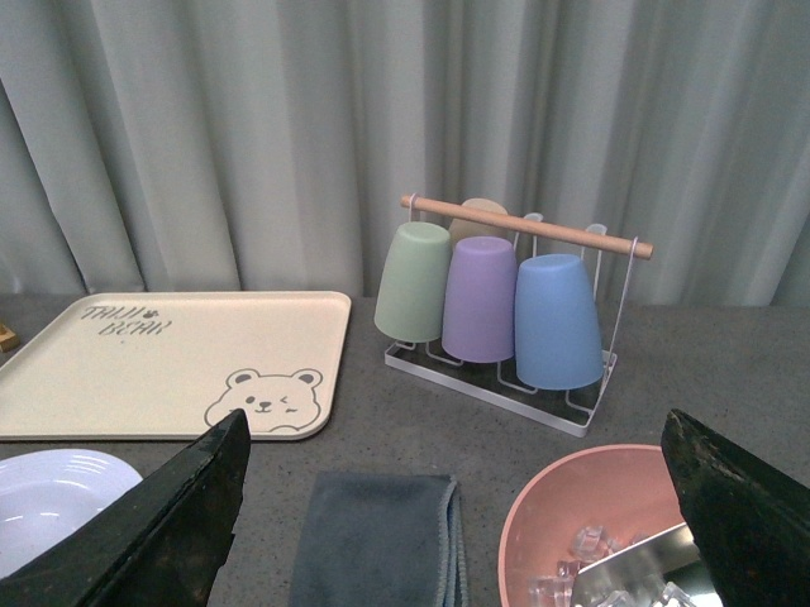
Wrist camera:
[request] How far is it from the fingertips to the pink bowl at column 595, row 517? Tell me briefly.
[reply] It's 29.2 cm.
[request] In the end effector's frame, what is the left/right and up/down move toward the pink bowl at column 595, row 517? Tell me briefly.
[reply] Go 12.0 cm right and 22.2 cm down.
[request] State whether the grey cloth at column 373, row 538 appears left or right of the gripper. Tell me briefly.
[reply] Left, no doubt.
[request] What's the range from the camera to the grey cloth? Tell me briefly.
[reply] 37.4 cm, roughly.
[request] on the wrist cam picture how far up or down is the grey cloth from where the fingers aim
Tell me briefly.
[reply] You need 26.5 cm down.
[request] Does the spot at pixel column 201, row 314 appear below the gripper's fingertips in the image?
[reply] No.
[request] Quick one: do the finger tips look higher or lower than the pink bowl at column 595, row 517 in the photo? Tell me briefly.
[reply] In the photo, the finger tips appear higher than the pink bowl at column 595, row 517.
